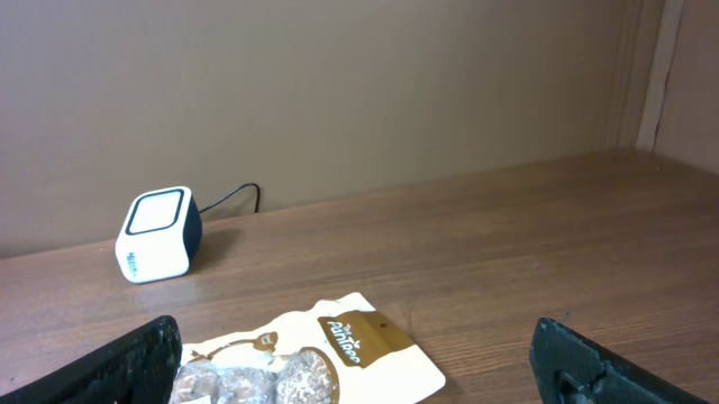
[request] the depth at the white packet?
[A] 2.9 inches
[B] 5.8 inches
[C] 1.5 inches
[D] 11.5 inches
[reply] [D] 11.5 inches
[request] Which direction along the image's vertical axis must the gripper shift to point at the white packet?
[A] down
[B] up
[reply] [A] down
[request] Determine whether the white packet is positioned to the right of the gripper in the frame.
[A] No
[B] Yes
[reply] [A] No
